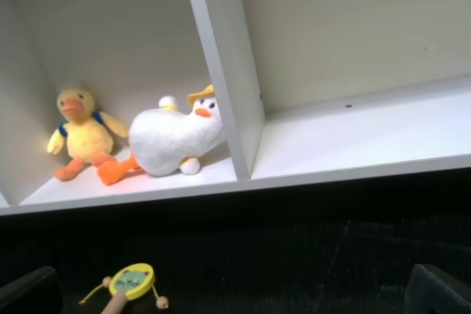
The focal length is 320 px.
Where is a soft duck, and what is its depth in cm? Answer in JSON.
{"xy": [173, 136], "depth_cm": 34.2}
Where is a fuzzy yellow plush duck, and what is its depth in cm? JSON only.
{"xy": [83, 130], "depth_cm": 45.4}
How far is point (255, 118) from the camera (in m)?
0.394
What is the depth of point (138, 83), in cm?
46.8
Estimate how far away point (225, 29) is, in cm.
30.2
